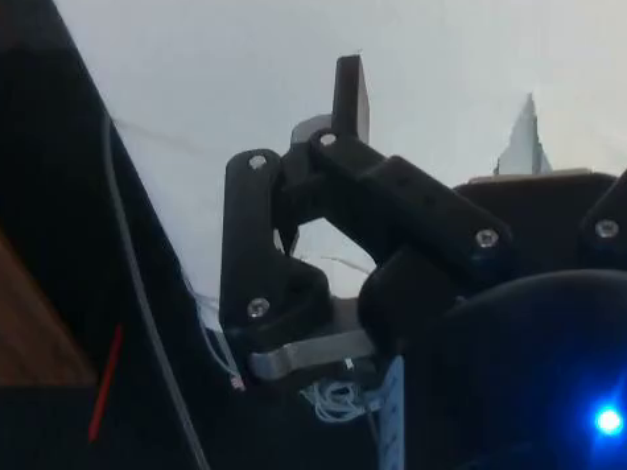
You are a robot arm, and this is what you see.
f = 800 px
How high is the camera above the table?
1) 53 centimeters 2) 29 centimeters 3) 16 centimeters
1
